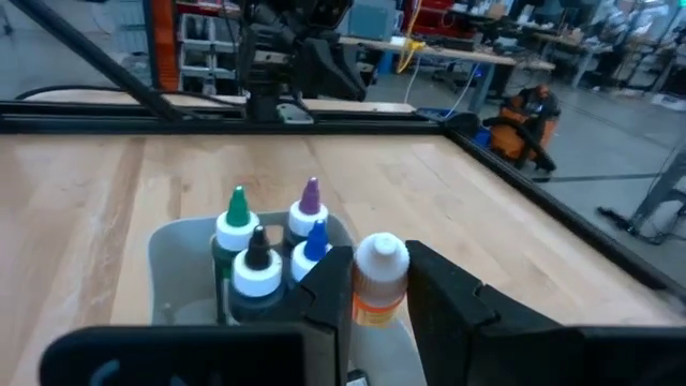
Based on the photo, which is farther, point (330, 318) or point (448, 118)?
point (448, 118)

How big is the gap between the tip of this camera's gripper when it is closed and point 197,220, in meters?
0.178

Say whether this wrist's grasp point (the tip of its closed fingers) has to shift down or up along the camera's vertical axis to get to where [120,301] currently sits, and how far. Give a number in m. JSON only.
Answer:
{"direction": "down", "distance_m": 0.065}

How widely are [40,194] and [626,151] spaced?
166.33 inches

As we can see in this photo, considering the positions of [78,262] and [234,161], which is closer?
[78,262]

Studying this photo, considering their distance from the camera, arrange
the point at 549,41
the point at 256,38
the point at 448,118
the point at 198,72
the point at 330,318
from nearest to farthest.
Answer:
the point at 330,318 → the point at 256,38 → the point at 448,118 → the point at 198,72 → the point at 549,41

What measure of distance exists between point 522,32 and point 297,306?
15.229ft

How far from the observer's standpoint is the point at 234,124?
1.790ft

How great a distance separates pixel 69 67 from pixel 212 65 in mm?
1671

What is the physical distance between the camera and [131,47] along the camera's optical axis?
2.180 meters

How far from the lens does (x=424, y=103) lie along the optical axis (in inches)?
136.12

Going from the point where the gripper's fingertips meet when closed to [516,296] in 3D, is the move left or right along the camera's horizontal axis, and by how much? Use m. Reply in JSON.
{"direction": "right", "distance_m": 0.162}

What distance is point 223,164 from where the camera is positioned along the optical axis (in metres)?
0.470

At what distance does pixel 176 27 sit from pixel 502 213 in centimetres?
214.2

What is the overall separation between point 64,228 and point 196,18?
6.247 feet

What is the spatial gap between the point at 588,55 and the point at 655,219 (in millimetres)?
2779

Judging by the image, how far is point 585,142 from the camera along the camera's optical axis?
3344 millimetres

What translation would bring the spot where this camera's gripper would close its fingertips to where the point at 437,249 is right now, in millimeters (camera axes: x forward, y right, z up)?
(284, 95, -43)

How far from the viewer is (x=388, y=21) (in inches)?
84.10

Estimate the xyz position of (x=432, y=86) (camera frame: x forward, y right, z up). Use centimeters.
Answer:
(410.8, 104.1, 129.5)

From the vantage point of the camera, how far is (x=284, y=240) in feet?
0.826

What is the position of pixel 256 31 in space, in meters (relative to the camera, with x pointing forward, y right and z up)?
(0.354, -0.091, 0.168)

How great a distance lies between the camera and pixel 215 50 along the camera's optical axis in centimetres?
189.7

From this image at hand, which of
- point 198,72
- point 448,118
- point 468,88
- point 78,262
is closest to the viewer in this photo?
point 78,262

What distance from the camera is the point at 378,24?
213.3 cm

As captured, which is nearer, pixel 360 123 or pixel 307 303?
pixel 307 303

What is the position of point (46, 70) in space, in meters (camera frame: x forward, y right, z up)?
(2.586, -2.248, 0.943)
